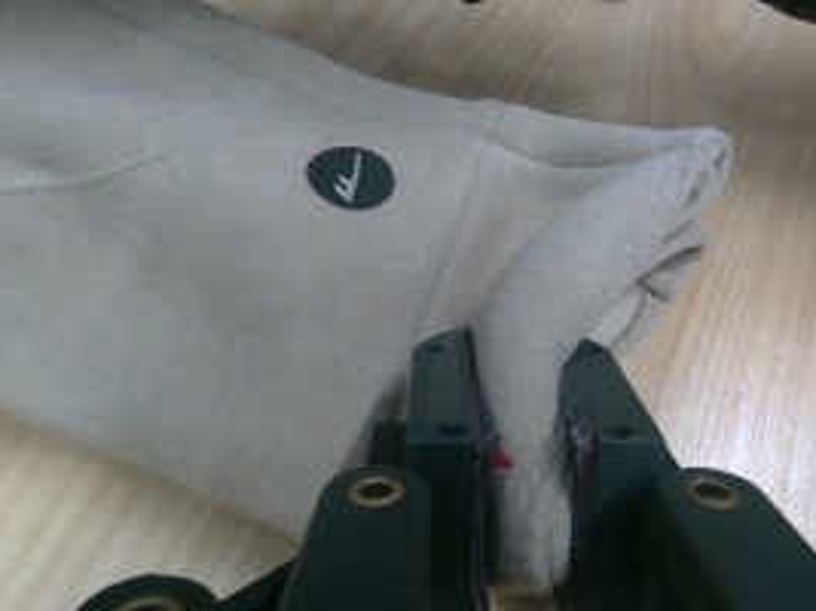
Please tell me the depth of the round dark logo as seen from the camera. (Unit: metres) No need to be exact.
0.15 meters
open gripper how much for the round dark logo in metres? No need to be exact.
0.02 meters
